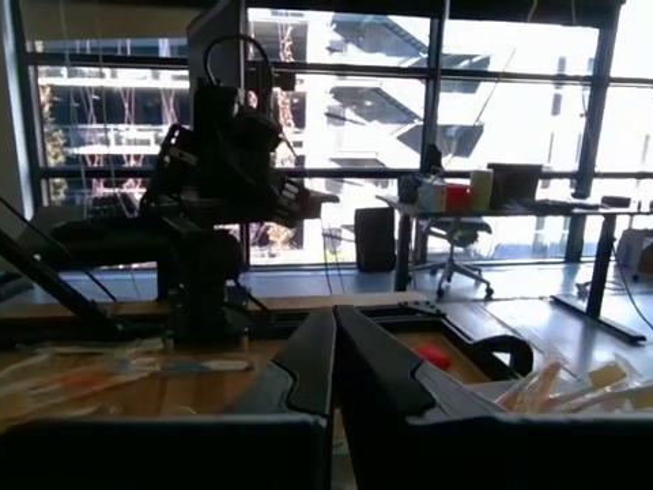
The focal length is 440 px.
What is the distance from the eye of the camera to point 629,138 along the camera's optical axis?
3845 mm

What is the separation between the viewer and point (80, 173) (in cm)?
324.9

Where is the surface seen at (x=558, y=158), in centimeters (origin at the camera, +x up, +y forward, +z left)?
(72.5, 381.8, -193.8)

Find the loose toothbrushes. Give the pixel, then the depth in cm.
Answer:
[59,381], 49.9 cm

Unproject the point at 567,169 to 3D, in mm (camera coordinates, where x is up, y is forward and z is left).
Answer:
(637, 3845, -2031)

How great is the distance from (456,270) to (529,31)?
198.2cm

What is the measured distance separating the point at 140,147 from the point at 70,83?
2.198ft

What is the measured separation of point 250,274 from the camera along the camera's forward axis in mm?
3457

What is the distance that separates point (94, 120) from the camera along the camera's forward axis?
3187mm

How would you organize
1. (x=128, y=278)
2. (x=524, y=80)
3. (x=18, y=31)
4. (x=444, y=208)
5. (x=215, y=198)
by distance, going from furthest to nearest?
1. (x=524, y=80)
2. (x=18, y=31)
3. (x=128, y=278)
4. (x=444, y=208)
5. (x=215, y=198)

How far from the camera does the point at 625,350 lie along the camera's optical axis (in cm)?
251.3

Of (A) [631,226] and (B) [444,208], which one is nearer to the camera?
(B) [444,208]

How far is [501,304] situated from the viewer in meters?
3.14

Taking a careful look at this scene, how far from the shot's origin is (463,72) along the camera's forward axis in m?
3.57

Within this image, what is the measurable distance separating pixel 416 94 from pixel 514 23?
0.93m

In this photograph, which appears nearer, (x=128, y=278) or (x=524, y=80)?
(x=128, y=278)

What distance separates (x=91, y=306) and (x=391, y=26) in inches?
136.52

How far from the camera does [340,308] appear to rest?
0.339 ft
